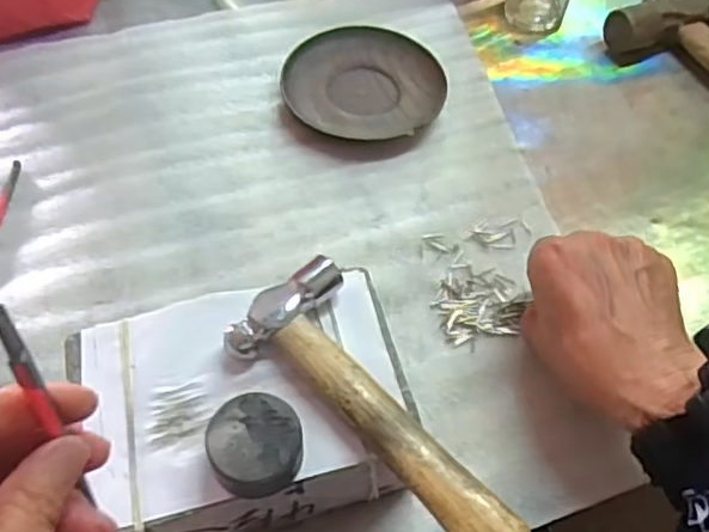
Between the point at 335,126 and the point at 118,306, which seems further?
the point at 335,126

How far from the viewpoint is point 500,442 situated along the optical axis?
37.3cm

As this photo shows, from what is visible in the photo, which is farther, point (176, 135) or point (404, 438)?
point (176, 135)

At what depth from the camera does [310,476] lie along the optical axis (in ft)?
0.999

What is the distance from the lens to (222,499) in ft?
0.980

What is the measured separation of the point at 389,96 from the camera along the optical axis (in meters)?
0.519

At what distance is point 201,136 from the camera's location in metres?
0.487

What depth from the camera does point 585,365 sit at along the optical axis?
0.330 m

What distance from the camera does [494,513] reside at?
28.1 cm

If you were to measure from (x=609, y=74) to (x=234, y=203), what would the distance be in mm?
306

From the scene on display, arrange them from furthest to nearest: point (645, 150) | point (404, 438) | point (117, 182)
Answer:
point (645, 150)
point (117, 182)
point (404, 438)

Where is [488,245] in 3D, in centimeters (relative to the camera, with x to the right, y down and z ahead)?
(8.3, -1.3, 44.9)

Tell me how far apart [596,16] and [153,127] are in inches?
14.61

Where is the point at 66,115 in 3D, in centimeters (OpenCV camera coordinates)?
(-19.7, -10.3, 50.0)

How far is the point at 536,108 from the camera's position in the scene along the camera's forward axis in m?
0.529

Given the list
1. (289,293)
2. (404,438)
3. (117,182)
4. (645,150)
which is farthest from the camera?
(645,150)

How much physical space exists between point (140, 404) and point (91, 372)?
29 mm

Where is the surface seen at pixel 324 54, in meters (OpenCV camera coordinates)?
(-0.022, -0.155, 0.533)

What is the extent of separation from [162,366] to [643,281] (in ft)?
0.748

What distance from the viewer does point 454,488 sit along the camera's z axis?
28.6 centimetres

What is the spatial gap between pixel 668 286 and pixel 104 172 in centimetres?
34.2

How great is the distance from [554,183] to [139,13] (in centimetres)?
35.3

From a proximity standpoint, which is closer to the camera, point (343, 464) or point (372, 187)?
point (343, 464)
